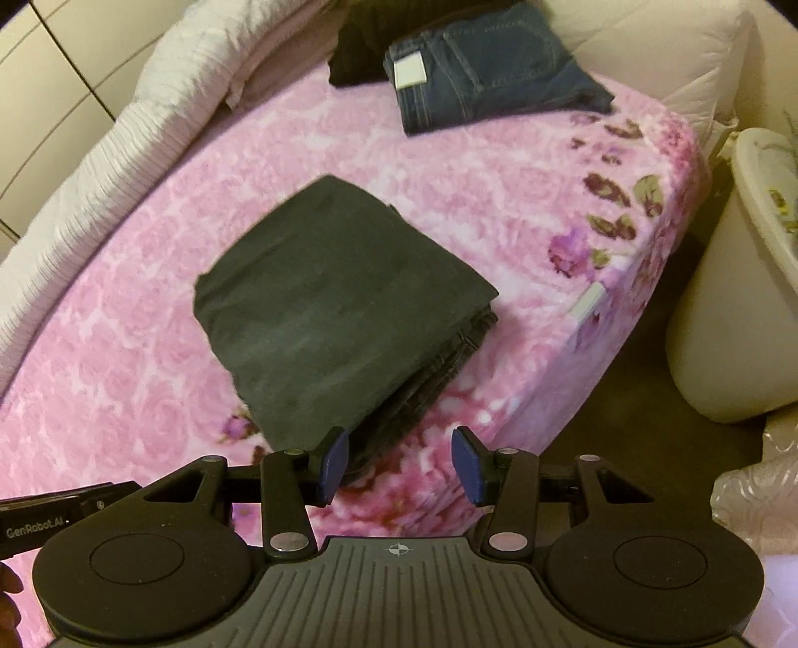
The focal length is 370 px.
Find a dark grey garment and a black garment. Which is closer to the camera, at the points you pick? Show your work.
Dark grey garment: at (339, 309), depth ≈ 32.1 cm
Black garment: at (359, 55), depth ≈ 56.4 cm
Comparison: 32.1 < 56.4
Closer: dark grey garment
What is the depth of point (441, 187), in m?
0.438
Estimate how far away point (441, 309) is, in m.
0.295
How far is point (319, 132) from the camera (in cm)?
55.5
